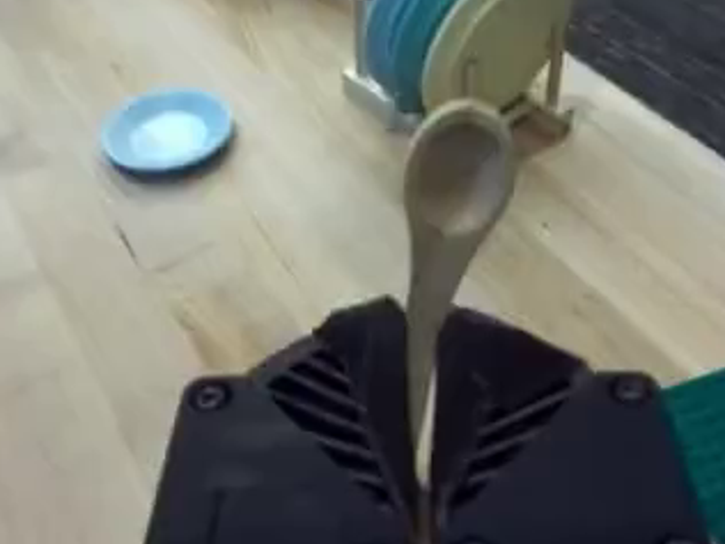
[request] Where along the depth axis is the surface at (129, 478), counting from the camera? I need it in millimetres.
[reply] 365 mm
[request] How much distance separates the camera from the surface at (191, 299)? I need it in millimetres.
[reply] 434 mm
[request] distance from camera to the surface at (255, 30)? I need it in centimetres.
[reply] 61 cm
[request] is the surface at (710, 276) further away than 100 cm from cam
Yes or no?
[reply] no
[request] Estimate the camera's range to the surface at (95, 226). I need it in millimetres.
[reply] 475 mm
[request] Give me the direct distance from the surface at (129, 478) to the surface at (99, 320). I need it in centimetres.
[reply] 10 cm
